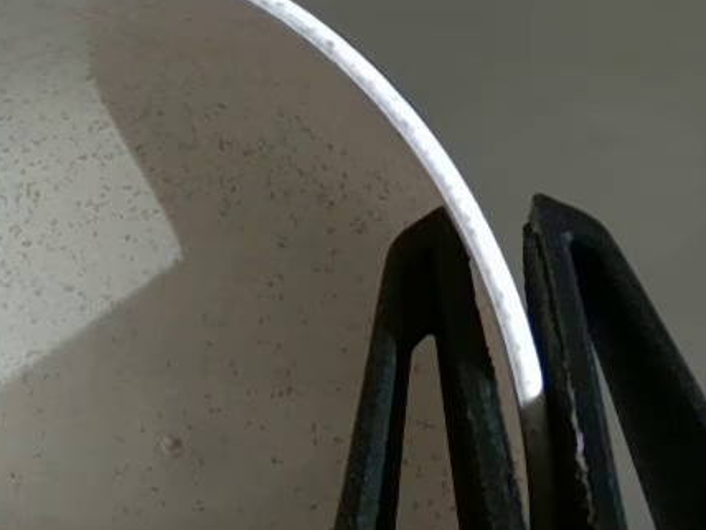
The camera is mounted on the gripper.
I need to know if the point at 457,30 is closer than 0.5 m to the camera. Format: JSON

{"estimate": true}

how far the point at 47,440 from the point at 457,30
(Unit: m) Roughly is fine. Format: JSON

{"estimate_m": 0.12}

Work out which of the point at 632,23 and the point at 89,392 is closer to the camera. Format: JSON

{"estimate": "point at 89,392"}

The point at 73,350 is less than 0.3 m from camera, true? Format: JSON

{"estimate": true}

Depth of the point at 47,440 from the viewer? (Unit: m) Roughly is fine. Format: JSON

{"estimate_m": 0.18}

